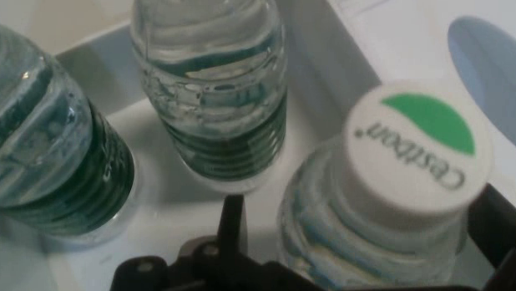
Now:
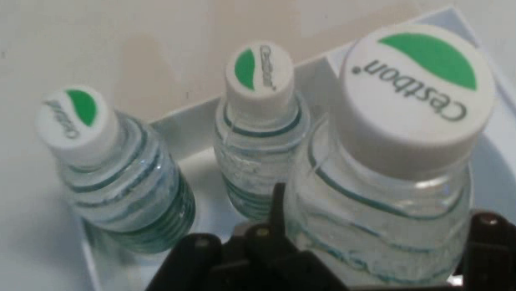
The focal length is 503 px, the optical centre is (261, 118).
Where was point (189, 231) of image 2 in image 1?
[127, 201]
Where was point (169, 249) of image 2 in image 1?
[98, 228]
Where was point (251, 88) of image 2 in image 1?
out of view
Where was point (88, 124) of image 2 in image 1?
out of view
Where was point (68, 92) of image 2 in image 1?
out of view
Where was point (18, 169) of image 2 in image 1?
out of view
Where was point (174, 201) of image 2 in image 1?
[87, 156]
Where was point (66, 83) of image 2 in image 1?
out of view
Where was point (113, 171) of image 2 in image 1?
out of view
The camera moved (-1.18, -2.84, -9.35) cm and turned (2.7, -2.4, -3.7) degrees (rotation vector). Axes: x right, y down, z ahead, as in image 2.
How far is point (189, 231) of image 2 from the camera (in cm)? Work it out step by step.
Match in image 1: (127, 201)
Lens distortion: small
Without the rotation = (127, 201) rotated by (-2.7, 2.4, 3.7) degrees = (142, 216)
Shift in x = 142 − 189 = -47 px
Pixels from centre = 142 − 261 = -119 px
Depth = (focal length × move right − pixels from centre × move ahead) ÷ shift = (503 × (-1.18) − (-119) × (-9.35)) ÷ (-47) = (-593.54 − 1112.65) ÷ (-47) = -1706.19 ÷ (-47) = 36.3 cm
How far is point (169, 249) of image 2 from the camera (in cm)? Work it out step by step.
Match in image 1: (98, 228)
Lens distortion: small
Without the rotation = (98, 228) rotated by (-2.7, 2.4, 3.7) degrees = (112, 241)
Shift in x = 112 − 169 = -57 px
Pixels from centre = 112 − 261 = -149 px
Depth = (focal length × move right − pixels from centre × move ahead) ÷ shift = (503 × (-1.18) − (-149) × (-9.35)) ÷ (-57) = (-593.54 − 1393.15) ÷ (-57) = -1986.69 ÷ (-57) = 34.9 cm
